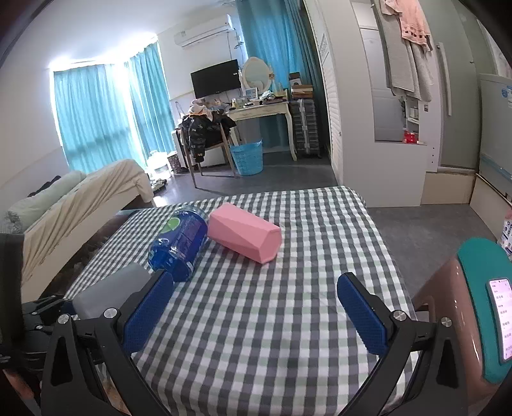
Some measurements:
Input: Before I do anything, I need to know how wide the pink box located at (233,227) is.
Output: Approximately 2.2 in.
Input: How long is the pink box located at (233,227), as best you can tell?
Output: Approximately 4.3 in.
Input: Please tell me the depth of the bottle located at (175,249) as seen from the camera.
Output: Approximately 9.1 in.
